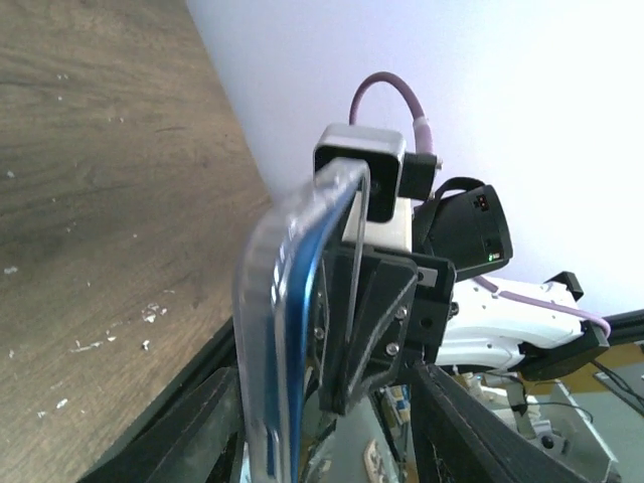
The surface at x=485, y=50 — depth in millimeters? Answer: 621 millimetres
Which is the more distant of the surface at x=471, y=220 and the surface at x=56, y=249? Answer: the surface at x=56, y=249
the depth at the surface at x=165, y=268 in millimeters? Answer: 430 millimetres
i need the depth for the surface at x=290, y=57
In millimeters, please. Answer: 696 millimetres
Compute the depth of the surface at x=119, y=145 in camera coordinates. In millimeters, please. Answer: 420 millimetres
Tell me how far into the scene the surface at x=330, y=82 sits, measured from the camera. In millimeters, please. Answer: 693 millimetres
